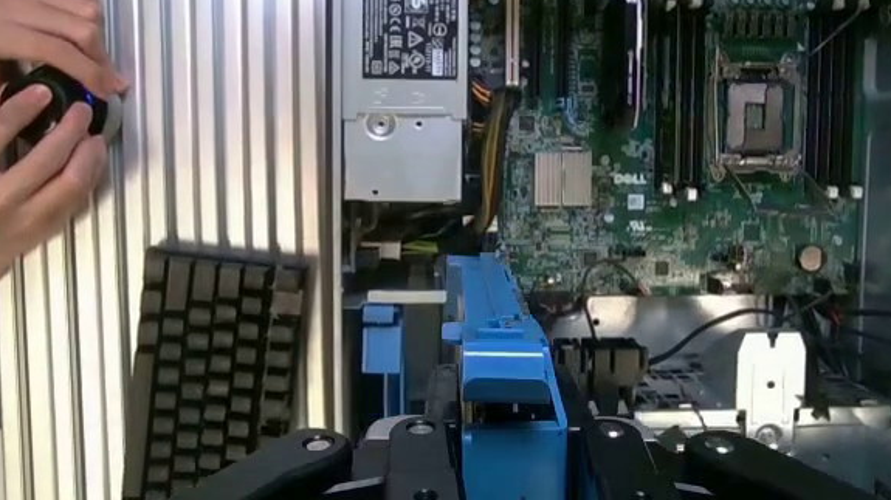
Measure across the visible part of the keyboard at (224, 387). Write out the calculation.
Actual span ≈ 12.1 cm
Endpoints: (133, 377), (293, 396)
Span in pixels = sqrt((293 - 133)^2 + (396 - 377)^2) = 161 px
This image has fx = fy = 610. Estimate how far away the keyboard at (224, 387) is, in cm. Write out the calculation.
Distance = focal length * actual span / span in pixels = 610 * 12.1 / 161 = 45.8 cm
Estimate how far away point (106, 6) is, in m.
0.476
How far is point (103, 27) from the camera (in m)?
0.442
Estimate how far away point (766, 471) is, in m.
0.092
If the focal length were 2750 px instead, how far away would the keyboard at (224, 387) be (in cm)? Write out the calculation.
Distance = focal length * actual span / span in pixels = 2750 * 12.1 / 161 = 206.7 cm
